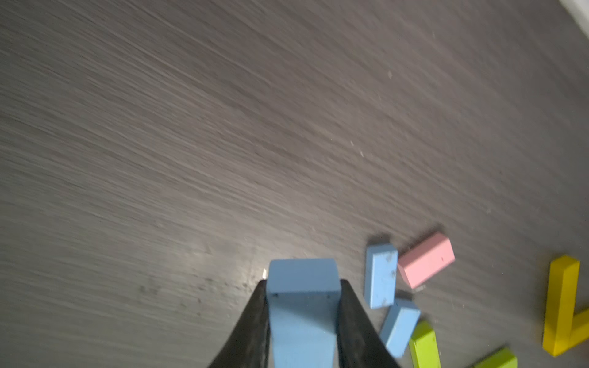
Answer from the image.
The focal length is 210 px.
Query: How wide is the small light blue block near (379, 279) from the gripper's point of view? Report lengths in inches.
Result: 1.3in
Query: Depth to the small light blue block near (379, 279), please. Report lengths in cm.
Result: 21.0cm
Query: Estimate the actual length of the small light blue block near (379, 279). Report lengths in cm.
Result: 6.3cm
